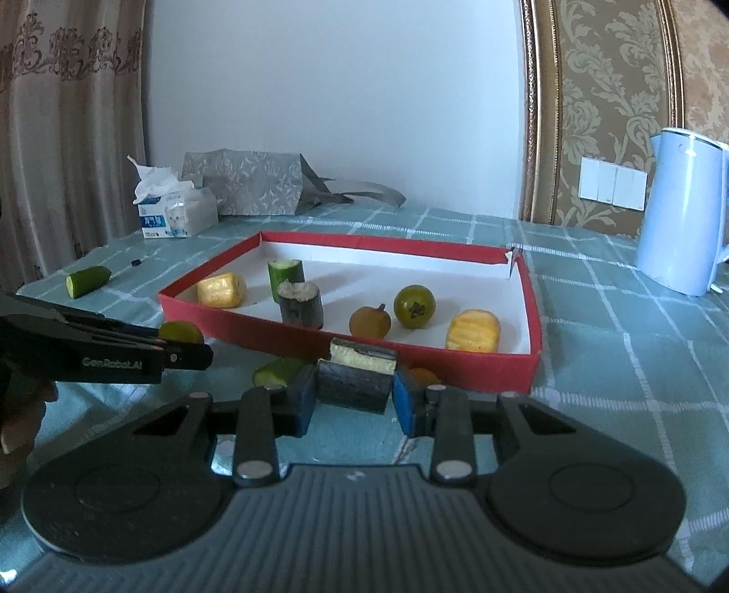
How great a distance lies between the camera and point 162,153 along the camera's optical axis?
1034mm

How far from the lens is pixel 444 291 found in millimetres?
333

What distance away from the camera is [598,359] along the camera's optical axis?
0.225 meters

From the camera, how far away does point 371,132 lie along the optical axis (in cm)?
78.6

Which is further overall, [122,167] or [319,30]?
[122,167]

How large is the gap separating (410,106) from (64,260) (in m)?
1.124

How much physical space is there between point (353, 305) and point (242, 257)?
0.545ft

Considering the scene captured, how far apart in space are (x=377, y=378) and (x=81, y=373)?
0.438 feet

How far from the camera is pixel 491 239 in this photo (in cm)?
48.7

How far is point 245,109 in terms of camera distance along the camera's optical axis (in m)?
0.865

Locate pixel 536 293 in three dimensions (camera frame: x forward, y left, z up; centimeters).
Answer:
(33.1, -19.5, -0.3)

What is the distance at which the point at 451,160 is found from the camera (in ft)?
2.454

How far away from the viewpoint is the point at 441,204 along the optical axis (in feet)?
2.632

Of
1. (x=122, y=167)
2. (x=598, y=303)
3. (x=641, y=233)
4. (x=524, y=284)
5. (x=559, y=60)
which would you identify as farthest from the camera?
(x=122, y=167)

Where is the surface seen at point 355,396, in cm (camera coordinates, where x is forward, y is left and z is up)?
(13.7, 0.0, -4.4)

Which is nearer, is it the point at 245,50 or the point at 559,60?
the point at 559,60

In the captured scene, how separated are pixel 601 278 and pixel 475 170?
464 millimetres

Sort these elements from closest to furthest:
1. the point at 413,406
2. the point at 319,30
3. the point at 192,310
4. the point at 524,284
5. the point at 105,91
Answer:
the point at 413,406 → the point at 192,310 → the point at 524,284 → the point at 319,30 → the point at 105,91

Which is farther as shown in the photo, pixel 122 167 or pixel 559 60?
pixel 122 167

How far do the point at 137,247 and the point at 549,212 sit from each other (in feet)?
2.674

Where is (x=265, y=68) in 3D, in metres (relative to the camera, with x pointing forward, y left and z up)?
(0.790, 0.256, 0.630)

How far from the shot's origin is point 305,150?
2.829 feet
